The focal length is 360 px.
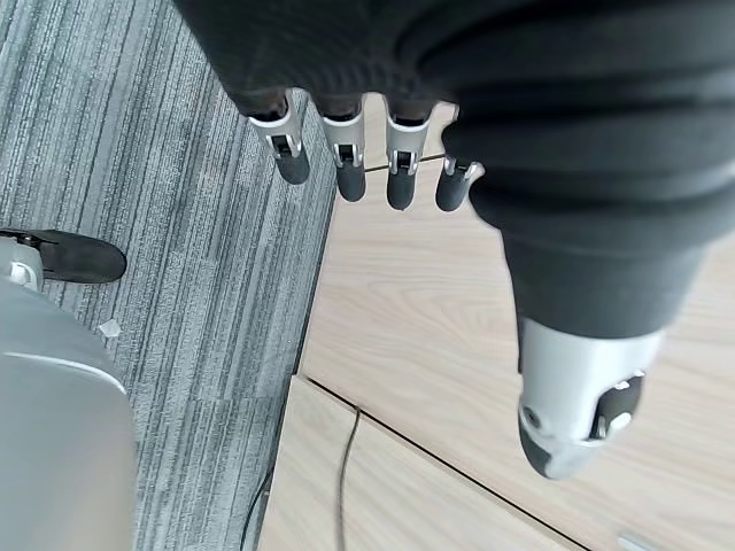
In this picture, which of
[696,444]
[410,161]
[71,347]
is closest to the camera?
[410,161]

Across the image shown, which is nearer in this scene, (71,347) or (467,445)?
(71,347)

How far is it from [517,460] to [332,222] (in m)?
0.511

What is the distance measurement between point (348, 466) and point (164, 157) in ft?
1.945

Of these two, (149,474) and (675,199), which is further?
(149,474)

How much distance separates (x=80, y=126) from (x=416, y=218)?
49.5 cm

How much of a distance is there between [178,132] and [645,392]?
0.726 metres

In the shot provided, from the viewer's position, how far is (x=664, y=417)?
1.095ft

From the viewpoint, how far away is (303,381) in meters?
0.738

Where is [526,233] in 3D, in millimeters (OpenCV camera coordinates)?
(25, -11, 61)

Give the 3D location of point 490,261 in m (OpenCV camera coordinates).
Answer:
(0.146, -0.046, 0.462)

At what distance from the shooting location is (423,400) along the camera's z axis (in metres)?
0.519

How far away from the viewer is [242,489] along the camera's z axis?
0.767 m

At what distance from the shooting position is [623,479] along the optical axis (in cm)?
35.0

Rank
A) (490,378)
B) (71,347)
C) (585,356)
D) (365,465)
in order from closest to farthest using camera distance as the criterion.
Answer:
(585,356) → (71,347) → (490,378) → (365,465)

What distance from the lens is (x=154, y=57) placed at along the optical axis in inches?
22.02

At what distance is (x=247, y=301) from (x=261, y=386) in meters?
0.186

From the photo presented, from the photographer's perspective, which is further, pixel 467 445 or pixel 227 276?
pixel 227 276

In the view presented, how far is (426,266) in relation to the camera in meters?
0.534

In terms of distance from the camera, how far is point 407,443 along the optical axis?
20.85 inches

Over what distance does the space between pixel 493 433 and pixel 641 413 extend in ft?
0.511

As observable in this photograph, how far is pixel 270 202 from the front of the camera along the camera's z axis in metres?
0.724

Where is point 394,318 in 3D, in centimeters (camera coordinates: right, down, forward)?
(2.9, 3.4, 57.2)
